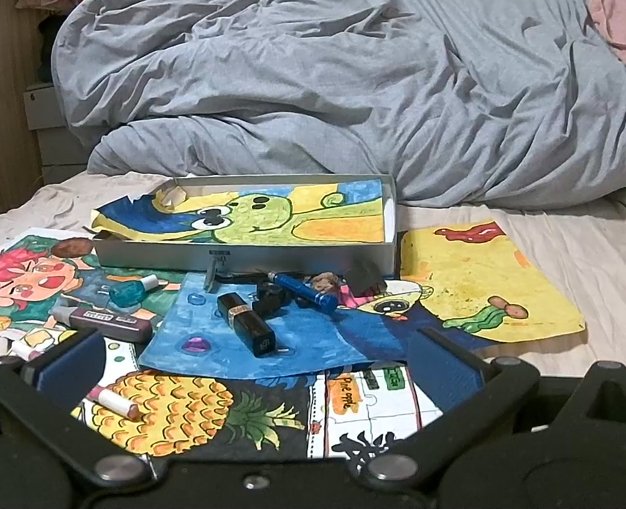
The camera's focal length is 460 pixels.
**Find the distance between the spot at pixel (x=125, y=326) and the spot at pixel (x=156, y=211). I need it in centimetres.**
31.9

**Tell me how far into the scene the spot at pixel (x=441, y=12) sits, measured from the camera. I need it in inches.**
35.0

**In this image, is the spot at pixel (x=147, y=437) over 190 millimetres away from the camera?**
yes

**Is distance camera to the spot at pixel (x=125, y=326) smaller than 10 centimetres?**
no

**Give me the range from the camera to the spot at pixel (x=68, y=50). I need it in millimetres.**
941

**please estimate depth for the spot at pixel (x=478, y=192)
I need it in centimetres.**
63.4

